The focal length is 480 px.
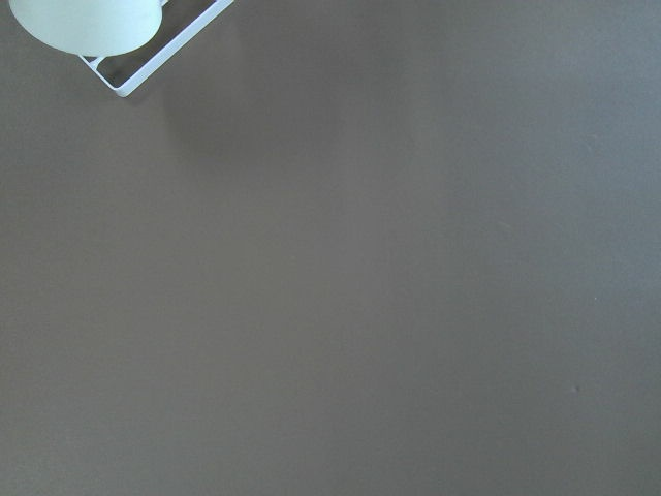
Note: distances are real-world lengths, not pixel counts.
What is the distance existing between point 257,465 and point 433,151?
262mm

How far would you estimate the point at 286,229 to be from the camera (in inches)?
13.73

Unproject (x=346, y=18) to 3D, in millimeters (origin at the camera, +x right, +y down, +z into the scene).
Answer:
(12, -174, 360)

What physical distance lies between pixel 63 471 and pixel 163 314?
0.125 metres

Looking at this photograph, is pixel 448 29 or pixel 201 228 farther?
pixel 448 29

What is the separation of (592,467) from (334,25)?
0.387 meters

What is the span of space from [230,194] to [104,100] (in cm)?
11.0

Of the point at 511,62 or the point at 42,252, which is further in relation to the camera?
the point at 511,62

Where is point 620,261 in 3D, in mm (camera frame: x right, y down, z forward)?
(225, 9, 373)

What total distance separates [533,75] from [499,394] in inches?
9.66

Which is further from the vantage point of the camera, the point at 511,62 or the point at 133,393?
the point at 511,62

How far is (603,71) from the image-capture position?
378 mm

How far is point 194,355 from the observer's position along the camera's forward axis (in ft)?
1.110

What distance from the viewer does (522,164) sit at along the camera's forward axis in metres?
0.369

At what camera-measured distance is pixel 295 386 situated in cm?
34.5

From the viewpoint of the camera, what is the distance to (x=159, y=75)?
344 millimetres

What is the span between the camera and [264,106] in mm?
351

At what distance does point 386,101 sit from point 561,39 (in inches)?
5.91

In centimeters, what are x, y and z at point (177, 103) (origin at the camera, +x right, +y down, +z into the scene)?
(-11.0, -10.5, 34.5)

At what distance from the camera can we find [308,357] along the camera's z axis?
34.6 centimetres

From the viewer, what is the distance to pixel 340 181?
0.354 m
